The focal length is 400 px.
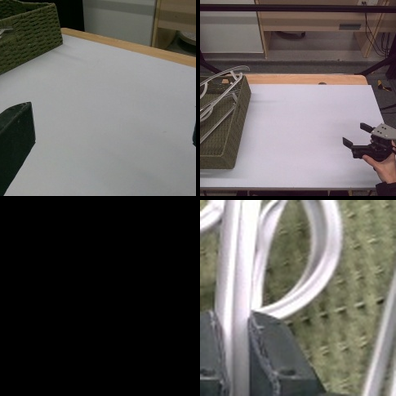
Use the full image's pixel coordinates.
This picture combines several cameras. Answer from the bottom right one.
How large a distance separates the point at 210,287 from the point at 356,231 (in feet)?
0.36

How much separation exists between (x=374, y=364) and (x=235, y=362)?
167mm

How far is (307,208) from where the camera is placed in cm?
26.7

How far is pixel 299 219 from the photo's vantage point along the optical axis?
312 millimetres

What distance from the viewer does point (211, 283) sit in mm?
282

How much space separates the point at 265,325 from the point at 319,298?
17.8 cm

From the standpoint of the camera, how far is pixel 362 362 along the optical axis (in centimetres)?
25.9

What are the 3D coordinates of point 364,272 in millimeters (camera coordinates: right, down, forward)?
(41, -17, 289)

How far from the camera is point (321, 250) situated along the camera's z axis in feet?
0.83

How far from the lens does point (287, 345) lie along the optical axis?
0.09m

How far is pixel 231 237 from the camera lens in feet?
0.38

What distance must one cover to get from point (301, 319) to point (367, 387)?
5.9cm

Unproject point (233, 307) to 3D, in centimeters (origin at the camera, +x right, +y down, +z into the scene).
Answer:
(-1.8, 0.2, 11.1)

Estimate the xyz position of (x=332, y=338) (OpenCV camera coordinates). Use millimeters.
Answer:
(20, 26, 266)

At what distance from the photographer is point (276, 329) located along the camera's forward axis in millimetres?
101

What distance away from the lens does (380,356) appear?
259 mm
